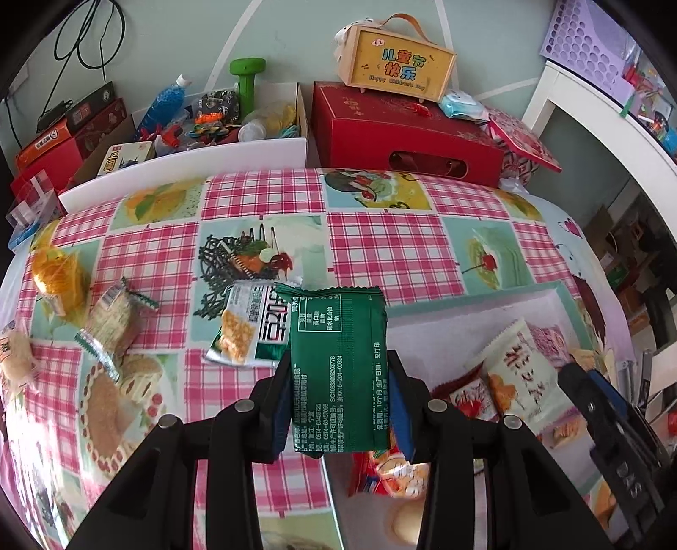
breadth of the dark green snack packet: 3.9 centimeters.
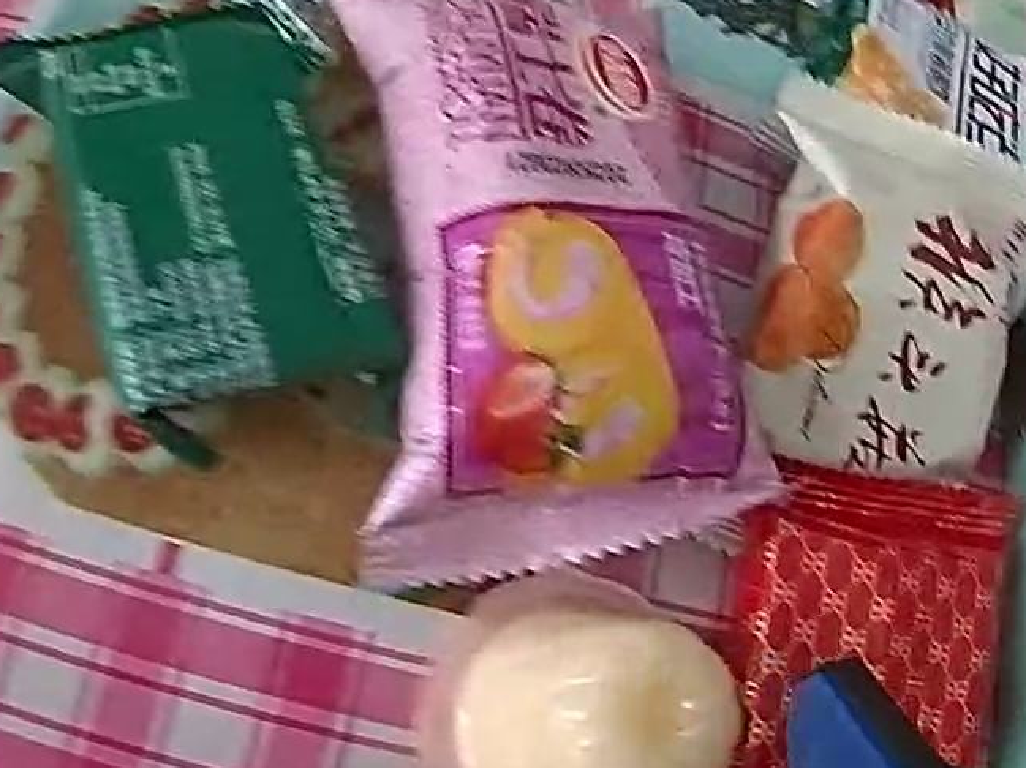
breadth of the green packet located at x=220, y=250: 4.0 centimeters.
